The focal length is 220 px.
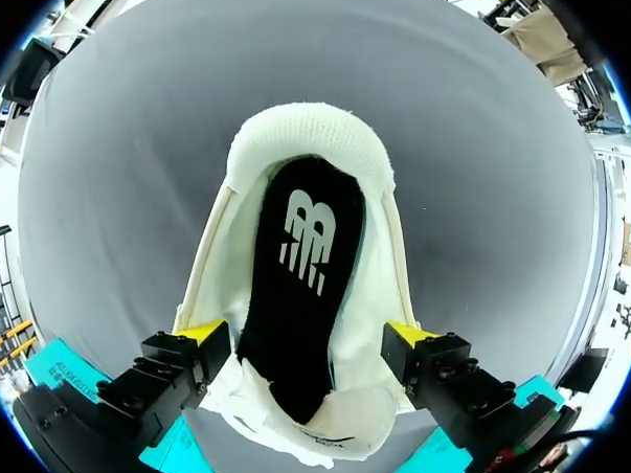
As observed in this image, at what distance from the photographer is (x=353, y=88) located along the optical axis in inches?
5.98

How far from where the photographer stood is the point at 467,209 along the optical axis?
0.170m

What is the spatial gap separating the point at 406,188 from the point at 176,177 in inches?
7.48

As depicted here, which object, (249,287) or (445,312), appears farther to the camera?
(445,312)

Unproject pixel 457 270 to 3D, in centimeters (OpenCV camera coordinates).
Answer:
(13.6, 3.1, 17.7)

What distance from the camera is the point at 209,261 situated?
0.295 feet

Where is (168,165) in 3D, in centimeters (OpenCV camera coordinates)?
(-12.4, -6.1, 15.2)

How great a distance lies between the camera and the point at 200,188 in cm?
15.7

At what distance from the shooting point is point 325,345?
0.417 feet

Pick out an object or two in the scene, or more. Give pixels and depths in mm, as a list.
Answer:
- dark desk (477, 193): 168 mm
- black insole (302, 266): 127 mm

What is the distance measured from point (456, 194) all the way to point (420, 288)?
9.1cm

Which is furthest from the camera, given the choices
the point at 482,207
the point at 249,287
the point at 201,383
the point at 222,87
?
the point at 482,207

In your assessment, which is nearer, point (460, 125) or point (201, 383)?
point (201, 383)

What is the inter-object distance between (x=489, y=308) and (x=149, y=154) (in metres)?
0.388

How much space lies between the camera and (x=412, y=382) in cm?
6.8

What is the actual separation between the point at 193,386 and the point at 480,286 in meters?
0.253

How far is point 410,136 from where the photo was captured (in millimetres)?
159

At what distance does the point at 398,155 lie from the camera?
0.161 metres
